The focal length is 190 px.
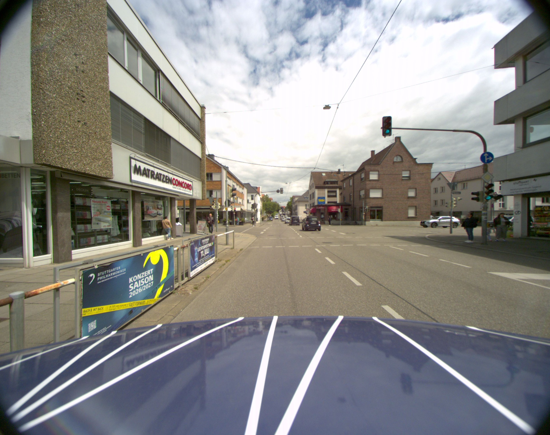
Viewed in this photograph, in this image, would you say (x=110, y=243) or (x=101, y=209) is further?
(x=110, y=243)

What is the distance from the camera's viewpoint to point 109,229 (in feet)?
27.4

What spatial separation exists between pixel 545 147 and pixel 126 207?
21044mm

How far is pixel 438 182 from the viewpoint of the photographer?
132ft

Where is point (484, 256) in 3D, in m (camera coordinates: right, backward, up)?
(8.59, -7.96, -1.49)

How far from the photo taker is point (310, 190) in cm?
6478

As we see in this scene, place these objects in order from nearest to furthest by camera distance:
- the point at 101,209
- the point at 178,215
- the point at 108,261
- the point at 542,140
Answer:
the point at 108,261 → the point at 101,209 → the point at 542,140 → the point at 178,215

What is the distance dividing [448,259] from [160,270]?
9.46 meters

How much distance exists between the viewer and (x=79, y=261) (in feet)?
22.6

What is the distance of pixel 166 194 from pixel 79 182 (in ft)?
16.6

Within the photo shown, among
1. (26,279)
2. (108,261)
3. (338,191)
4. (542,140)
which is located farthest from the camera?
(338,191)

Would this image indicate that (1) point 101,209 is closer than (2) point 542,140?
Yes

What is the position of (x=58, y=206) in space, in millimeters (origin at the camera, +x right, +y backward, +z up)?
(-6818, -6056, 415)

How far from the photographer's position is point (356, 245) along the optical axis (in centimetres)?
1069

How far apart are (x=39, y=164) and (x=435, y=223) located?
117ft

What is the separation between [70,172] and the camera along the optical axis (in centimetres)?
587

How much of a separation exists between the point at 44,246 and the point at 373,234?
66.3ft

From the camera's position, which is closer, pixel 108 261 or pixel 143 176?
pixel 108 261

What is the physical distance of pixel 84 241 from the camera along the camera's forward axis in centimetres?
780

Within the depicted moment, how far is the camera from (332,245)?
35.3 ft

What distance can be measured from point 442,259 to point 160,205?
1419cm

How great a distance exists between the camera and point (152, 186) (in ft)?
32.8

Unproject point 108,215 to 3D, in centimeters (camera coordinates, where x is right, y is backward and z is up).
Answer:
(-707, -816, 19)
